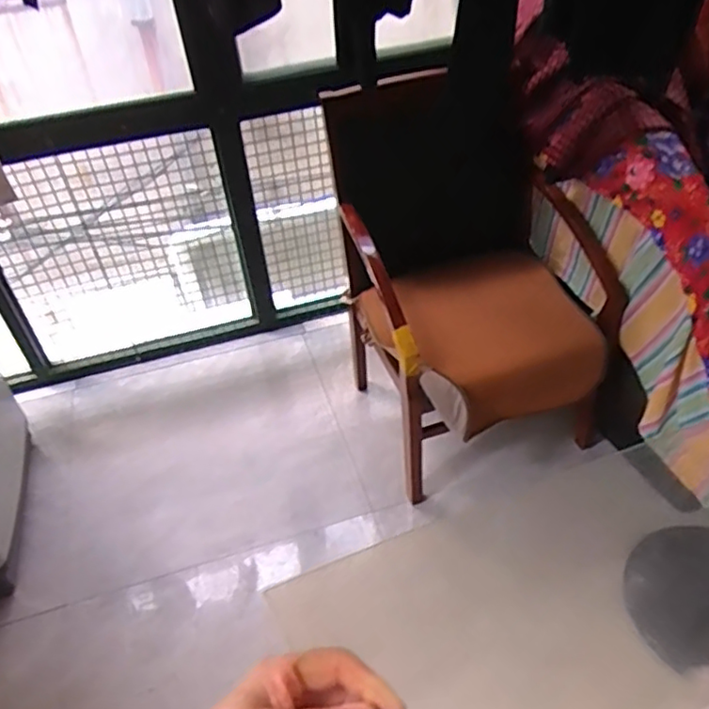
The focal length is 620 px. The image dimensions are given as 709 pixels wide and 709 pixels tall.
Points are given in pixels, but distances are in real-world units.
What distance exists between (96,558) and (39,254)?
0.873 meters

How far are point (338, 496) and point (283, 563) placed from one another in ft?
0.756

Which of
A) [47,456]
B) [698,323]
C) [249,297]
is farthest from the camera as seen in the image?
[249,297]

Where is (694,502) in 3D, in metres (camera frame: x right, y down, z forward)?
(0.760, 0.331, 1.396)

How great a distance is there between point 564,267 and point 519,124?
15.77 inches

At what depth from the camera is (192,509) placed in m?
1.656

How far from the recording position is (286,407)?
1.904 m

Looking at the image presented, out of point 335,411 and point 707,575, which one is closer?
point 707,575

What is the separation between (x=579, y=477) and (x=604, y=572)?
8.72 inches

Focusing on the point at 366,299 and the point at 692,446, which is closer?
the point at 692,446

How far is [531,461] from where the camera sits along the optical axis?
60.33 inches

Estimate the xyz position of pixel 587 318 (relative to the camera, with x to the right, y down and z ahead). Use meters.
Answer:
(0.541, -0.084, 1.451)

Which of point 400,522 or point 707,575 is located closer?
point 707,575

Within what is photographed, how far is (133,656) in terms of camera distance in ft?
4.486

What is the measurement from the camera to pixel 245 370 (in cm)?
195.8

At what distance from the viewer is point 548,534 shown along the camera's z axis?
1513mm

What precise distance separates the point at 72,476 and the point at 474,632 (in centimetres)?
115.3

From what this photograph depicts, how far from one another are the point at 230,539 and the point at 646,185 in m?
1.286

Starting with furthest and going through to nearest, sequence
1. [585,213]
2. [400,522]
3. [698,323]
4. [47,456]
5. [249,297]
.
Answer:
[249,297] → [47,456] → [400,522] → [585,213] → [698,323]

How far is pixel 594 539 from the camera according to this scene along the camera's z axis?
4.838 ft

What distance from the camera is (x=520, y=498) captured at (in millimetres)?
1541

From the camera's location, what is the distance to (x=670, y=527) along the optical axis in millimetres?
1412

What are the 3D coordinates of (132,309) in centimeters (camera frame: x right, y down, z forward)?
(-71.5, -14.4, 200.7)
